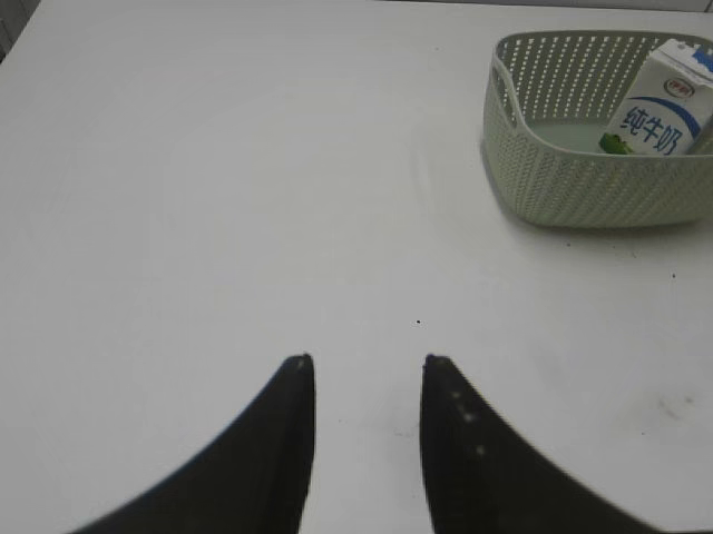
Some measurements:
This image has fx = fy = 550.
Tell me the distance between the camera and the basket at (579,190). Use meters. 0.365 meters.
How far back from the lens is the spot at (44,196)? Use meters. 0.422 meters.
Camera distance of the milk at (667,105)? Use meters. 0.396 meters.
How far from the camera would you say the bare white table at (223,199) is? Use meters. 0.426 meters.
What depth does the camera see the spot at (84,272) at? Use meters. 0.379 meters.
